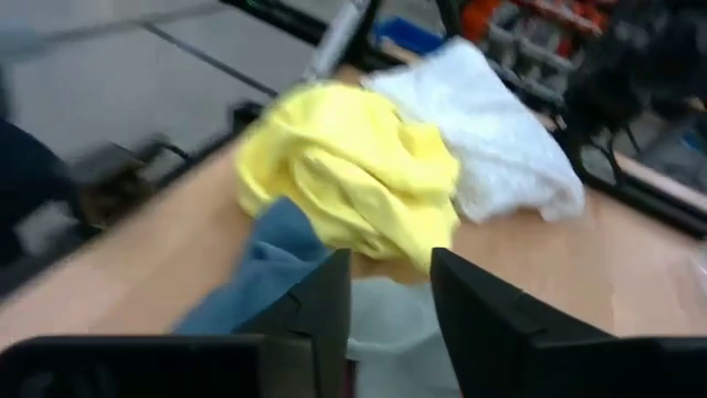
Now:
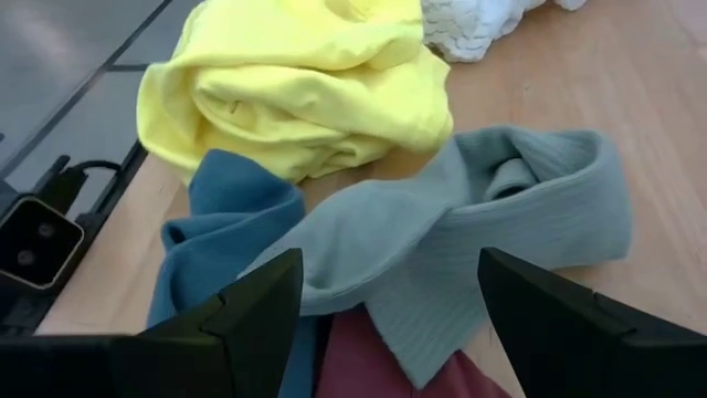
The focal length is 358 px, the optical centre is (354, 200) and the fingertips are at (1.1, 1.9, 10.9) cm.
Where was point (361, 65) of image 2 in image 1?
[409, 194]
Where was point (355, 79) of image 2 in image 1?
[400, 199]
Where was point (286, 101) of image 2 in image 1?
[355, 194]
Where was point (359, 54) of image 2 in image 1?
[413, 187]
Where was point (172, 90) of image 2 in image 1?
[283, 145]
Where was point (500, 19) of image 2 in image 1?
[502, 204]
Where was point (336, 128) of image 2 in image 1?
[375, 227]
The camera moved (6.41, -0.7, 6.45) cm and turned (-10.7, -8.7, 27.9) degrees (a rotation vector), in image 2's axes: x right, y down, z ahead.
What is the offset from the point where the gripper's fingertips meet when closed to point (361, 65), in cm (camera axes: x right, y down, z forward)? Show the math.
Same point in image 1: (409, 194)
Lens distortion: small
Corrected for the turn = (409, 194) rotated by (10.7, 8.7, -27.9) degrees = (440, 87)
Disparity in x = 440 − 361 = 79 px
Pixels from centre = 440 − 354 = 86 px
Depth = (focal length × move right − pixels from centre × move ahead) ÷ disparity = (358 × 6.41 − 86 × 6.45) ÷ 79 = (2294.78 − 554.7) ÷ 79 = 1740.08 ÷ 79 = 22.0 cm
Right of the camera = (x − centre x) × depth ÷ focal length = (361 − 354) × 22.0 ÷ 358 = 0.4 cm
Down from the camera = (y − centre y) × depth ÷ focal length = (65 − 200) × 22.0 ÷ 358 = -8.3 cm
From the fingertips = (right, down, depth) − fingertips = (0.4, -8.3, 22.0) − (1.1, 1.9, 10.9) = (-0.7, -10.2, 11.1) cm
Between the fingers? no
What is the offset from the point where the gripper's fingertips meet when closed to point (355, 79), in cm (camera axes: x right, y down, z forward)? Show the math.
Same point in image 1: (400, 199)
Lens distortion: small
Corrected for the turn = (400, 199) rotated by (10.7, 8.7, -27.9) degrees = (434, 96)
Disparity in x = 434 − 355 = 79 px
Pixels from centre = 434 − 354 = 80 px
Depth = (focal length × move right − pixels from centre × move ahead) ÷ disparity = (358 × 6.41 − 80 × 6.45) ÷ 79 = (2294.78 − 516) ÷ 79 = 1778.78 ÷ 79 = 22.5 cm
Right of the camera = (x − centre x) × depth ÷ focal length = (355 − 354) × 22.5 ÷ 358 = 0.1 cm
Down from the camera = (y − centre y) × depth ÷ focal length = (79 − 200) × 22.5 ÷ 358 = -7.6 cm
From the fingertips = (right, down, depth) − fingertips = (0.1, -7.6, 22.5) − (1.1, 1.9, 10.9) = (-1.0, -9.5, 11.6) cm
Between the fingers? no
